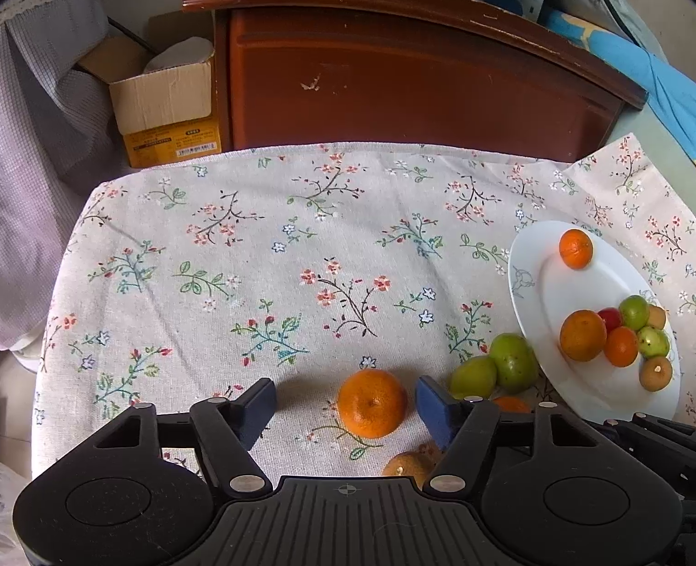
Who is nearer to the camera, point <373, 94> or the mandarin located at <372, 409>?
Should be the mandarin located at <372, 409>.

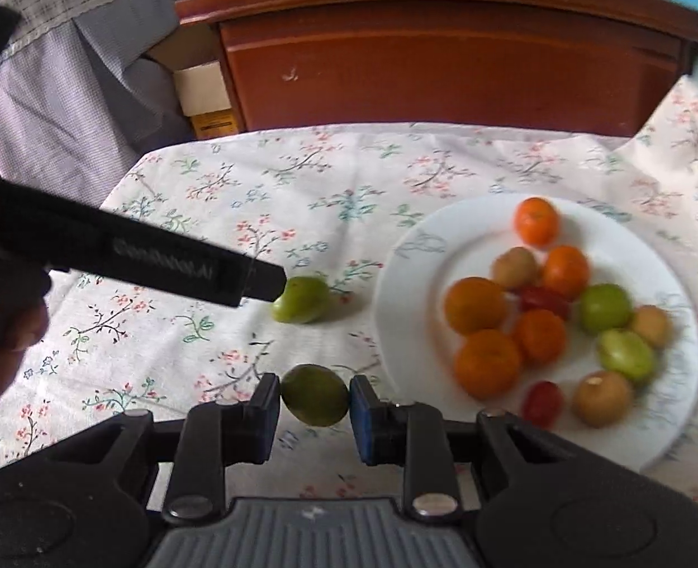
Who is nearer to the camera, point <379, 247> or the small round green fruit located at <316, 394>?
Should be the small round green fruit located at <316, 394>.

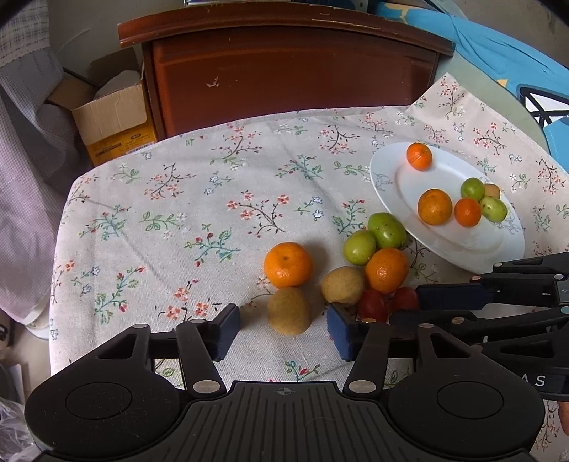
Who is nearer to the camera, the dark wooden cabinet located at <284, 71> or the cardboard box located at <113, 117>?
Should be the dark wooden cabinet.

